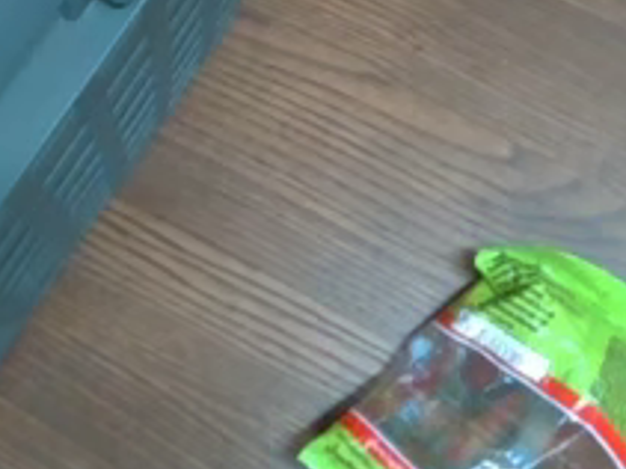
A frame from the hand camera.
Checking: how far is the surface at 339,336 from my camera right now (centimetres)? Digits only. 48.9
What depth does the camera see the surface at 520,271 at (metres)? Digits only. 0.468
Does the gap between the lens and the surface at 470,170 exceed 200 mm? Yes
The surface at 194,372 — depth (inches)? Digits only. 19.0
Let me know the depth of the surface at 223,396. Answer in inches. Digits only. 19.0
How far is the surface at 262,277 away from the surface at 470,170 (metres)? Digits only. 0.122
